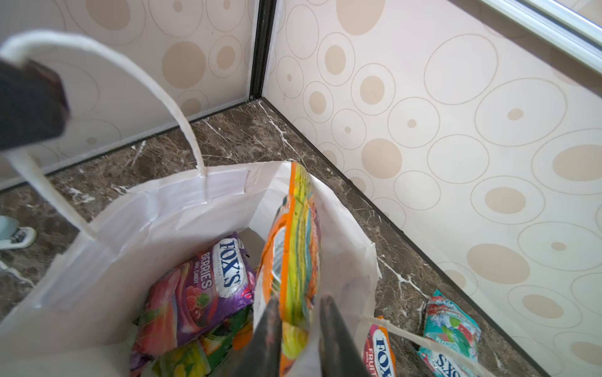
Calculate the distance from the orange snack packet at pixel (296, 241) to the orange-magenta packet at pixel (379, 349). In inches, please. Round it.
15 in
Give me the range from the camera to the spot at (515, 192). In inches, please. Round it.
15 in
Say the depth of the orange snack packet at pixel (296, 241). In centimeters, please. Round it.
12 cm
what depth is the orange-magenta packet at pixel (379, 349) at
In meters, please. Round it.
0.38 m
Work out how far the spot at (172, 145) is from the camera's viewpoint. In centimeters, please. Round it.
49 cm
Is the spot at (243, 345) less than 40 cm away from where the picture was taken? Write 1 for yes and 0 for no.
1
